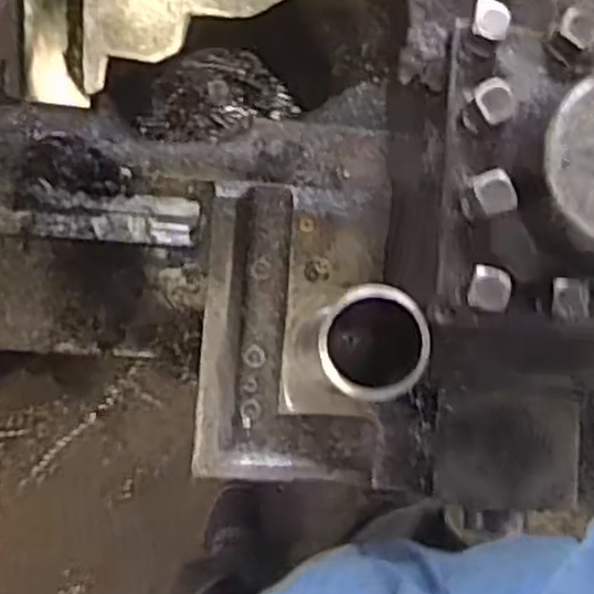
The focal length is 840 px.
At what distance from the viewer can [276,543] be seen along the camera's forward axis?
1.351 meters

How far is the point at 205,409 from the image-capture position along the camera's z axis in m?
0.559

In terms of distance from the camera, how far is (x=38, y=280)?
65.2cm

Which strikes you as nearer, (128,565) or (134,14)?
(134,14)

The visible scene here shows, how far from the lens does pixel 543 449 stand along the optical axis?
1.793ft

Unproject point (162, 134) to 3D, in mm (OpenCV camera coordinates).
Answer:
(-187, -228, 1178)

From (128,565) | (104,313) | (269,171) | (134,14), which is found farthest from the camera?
(128,565)

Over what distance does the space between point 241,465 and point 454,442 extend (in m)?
0.142

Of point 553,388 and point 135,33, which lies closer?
point 135,33

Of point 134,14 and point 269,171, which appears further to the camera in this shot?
point 269,171

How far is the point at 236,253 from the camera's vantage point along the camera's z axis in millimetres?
572

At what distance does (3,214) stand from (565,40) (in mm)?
386

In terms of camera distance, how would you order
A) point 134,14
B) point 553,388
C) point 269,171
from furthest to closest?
point 269,171 → point 553,388 → point 134,14

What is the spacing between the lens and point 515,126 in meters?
0.387

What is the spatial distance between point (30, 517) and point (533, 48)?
1.212 m

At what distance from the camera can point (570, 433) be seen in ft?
1.812

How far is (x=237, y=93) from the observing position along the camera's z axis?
1145 millimetres

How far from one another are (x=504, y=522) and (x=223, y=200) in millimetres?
287

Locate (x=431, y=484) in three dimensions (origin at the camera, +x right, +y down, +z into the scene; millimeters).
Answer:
(89, 124, 550)

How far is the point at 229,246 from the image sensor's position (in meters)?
0.568

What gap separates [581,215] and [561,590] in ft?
0.517

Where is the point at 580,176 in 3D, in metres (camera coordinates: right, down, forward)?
(0.124, -0.053, 0.359)

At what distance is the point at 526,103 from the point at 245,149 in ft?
0.839
